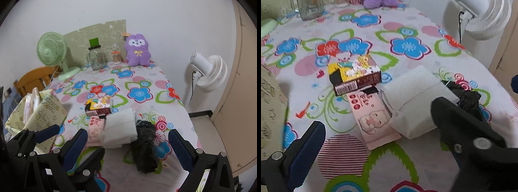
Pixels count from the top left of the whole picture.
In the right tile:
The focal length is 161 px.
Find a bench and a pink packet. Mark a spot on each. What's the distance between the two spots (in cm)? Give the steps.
Bench: pixel (409, 19), depth ≈ 41.7 cm
Pink packet: pixel (373, 118), depth ≈ 18.6 cm
Difference in the image plane ≈ 22.5 cm
Depth difference = 41.7 − 18.6 = 23.1 cm
Straight-line distance = √(difference in the image plane² + depth difference²) = √(22.5² + 23.1²) = 32.2 cm
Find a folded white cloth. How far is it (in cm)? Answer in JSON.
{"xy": [417, 102], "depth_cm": 17.5}
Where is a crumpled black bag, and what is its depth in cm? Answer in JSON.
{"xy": [469, 100], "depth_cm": 16.6}
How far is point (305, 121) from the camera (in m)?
0.191
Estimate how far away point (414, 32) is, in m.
0.363
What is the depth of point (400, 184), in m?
0.137
